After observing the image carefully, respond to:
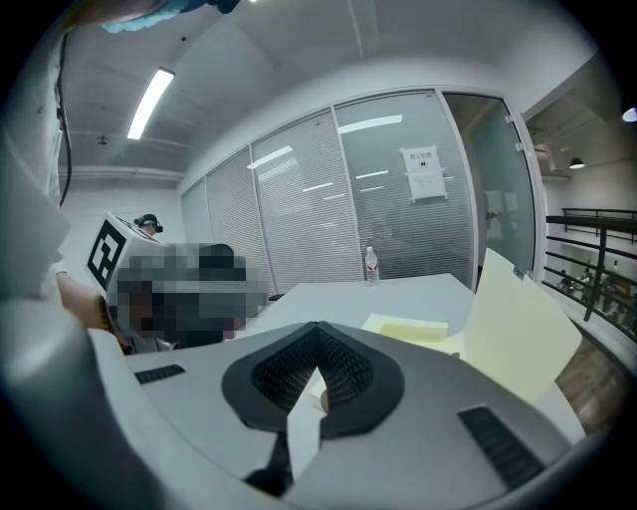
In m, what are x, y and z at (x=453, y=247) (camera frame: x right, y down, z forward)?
(1.169, -0.049, 1.060)

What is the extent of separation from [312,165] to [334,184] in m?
0.310

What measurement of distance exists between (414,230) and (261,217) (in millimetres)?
1577

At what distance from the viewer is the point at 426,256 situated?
3.811 feet

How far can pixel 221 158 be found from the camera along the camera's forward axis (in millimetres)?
1739

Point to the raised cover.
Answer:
(518, 334)

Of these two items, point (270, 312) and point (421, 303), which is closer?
point (421, 303)

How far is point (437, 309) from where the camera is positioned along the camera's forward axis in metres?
0.458

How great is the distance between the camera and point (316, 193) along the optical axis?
4.534ft

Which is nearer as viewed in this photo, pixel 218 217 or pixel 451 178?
pixel 451 178

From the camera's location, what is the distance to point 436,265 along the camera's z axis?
3.744ft

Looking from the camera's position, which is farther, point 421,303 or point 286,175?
point 286,175

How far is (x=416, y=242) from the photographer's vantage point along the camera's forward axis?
3.852ft

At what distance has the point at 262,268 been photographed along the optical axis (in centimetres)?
176.9

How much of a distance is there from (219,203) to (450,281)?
2.580m

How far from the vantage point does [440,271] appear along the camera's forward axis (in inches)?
44.78

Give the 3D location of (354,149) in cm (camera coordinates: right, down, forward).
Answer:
(32.0, -93.7, 119.1)

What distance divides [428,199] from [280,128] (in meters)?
1.660
